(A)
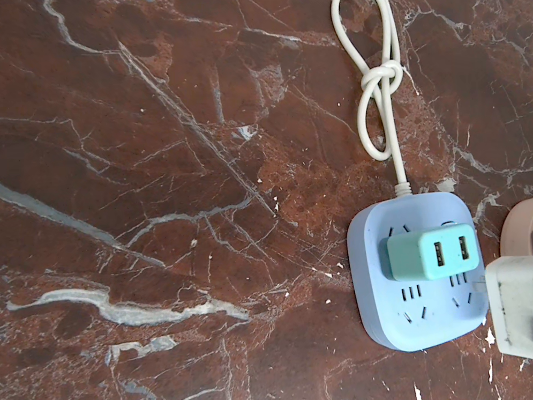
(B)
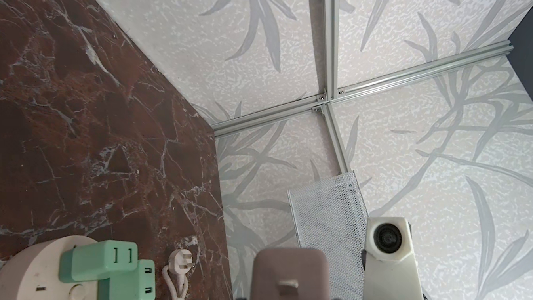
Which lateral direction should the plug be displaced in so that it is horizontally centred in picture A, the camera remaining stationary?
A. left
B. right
A.
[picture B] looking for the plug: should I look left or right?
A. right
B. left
B.
